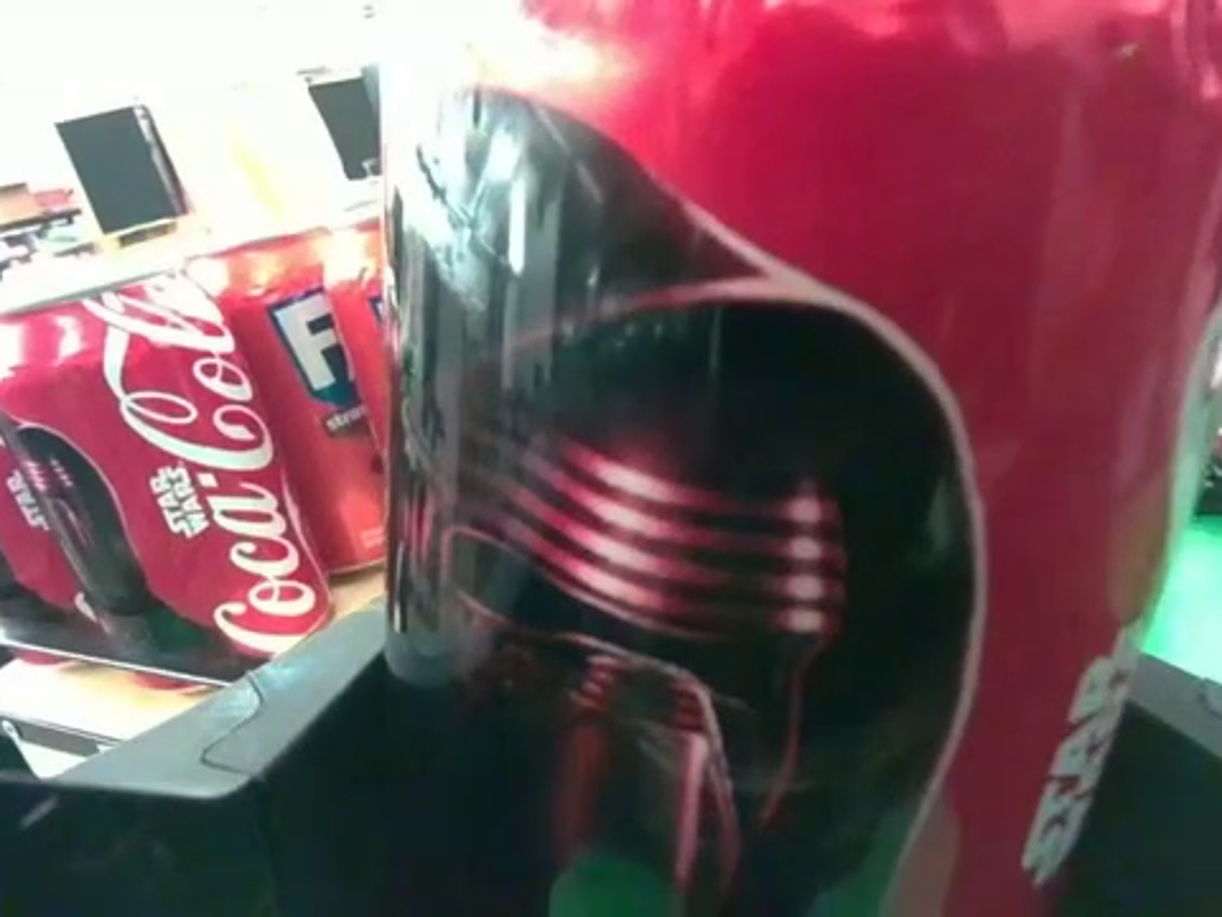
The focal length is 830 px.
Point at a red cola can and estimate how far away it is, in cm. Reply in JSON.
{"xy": [831, 258], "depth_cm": 4.8}
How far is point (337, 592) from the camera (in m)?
0.276
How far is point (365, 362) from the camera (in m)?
0.267
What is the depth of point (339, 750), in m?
0.071
